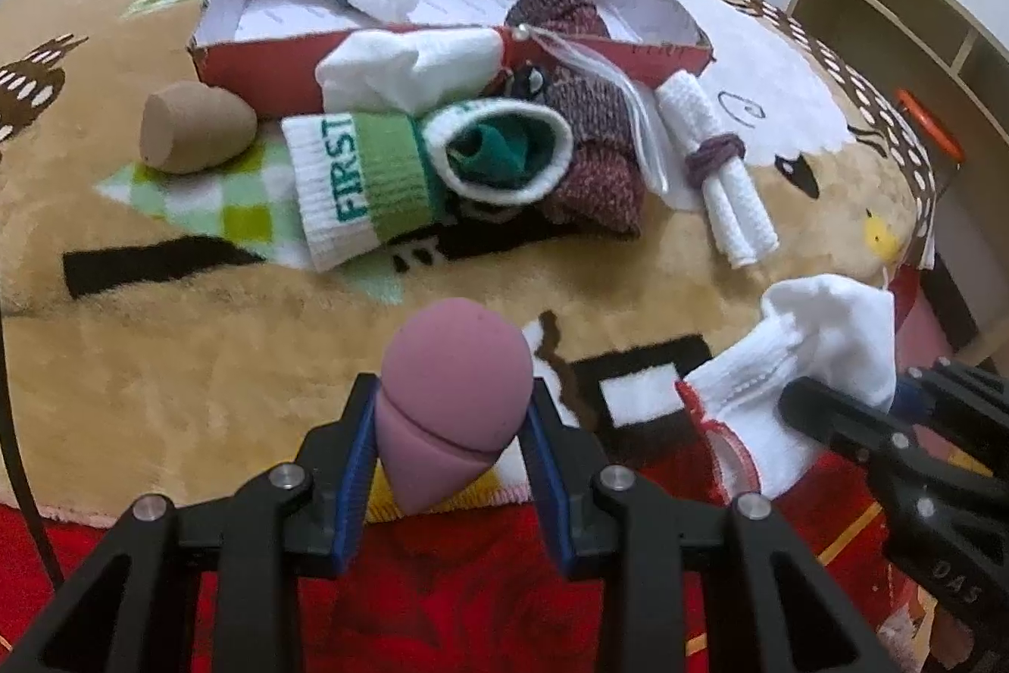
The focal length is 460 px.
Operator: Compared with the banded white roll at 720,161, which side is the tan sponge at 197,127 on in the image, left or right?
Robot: left
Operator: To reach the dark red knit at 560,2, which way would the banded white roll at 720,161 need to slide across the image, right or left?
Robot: left
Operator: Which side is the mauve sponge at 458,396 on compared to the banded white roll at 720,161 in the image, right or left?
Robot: left
